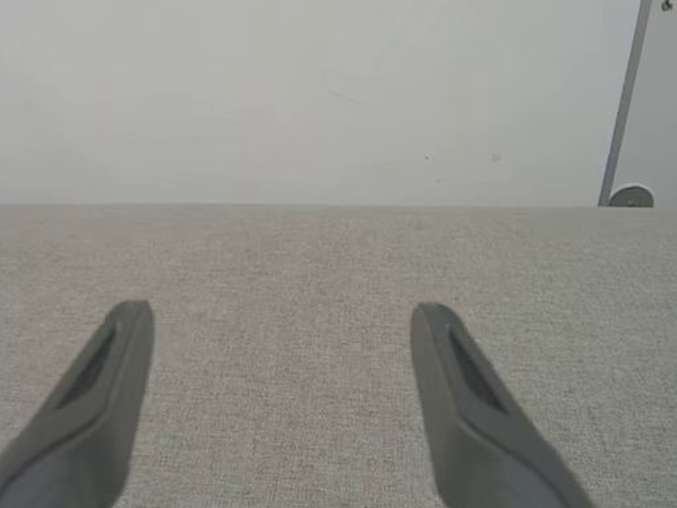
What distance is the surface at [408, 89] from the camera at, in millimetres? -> 598 millimetres
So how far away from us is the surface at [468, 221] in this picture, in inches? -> 16.5 inches
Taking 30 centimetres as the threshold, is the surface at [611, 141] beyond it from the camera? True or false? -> true
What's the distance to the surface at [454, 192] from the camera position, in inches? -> 25.4 inches
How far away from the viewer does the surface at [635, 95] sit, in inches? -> 24.2 inches
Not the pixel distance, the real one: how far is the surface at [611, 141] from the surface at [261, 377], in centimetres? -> 46.3 centimetres
